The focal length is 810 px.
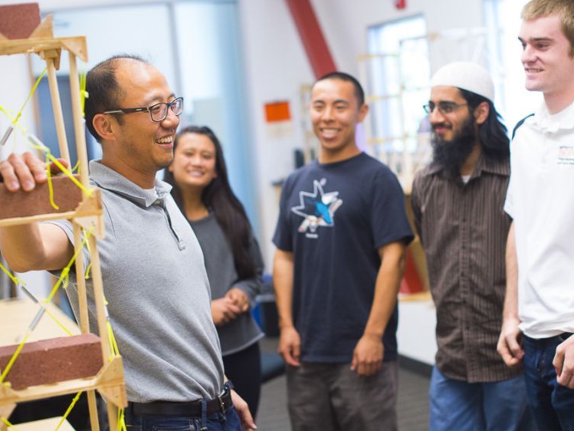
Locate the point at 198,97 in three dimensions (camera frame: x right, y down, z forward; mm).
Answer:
(-792, -1060, 7300)

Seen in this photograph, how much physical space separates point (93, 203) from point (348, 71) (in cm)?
546

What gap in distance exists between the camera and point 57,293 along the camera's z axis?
664cm

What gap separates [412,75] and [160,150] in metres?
4.35

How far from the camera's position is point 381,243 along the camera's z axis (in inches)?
115

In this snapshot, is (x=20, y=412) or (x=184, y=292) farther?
(x=20, y=412)

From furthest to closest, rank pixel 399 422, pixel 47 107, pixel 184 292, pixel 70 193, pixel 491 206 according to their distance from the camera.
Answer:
pixel 47 107 > pixel 399 422 > pixel 491 206 > pixel 184 292 > pixel 70 193

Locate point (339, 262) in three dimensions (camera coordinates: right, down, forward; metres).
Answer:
(0.19, 0.17, 2.96)

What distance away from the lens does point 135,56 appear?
6.53 feet

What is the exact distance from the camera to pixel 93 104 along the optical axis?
1919 millimetres

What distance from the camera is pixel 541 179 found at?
2.29 m

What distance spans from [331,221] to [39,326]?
153 cm

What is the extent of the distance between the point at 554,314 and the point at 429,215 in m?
0.72

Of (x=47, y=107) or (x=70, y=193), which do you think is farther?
(x=47, y=107)

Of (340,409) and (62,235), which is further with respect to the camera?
(340,409)

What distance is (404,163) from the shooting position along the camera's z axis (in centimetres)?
549

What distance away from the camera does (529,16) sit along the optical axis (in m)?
2.39

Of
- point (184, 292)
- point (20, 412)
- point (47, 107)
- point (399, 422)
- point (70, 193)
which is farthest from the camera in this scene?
point (47, 107)

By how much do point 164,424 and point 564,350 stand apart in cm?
108

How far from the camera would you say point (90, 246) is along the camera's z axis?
4.76 feet

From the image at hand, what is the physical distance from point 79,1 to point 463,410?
5.25 m

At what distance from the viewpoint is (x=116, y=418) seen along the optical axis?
4.91ft

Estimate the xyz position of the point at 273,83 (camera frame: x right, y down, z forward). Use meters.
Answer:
(-0.12, -1.18, 7.23)
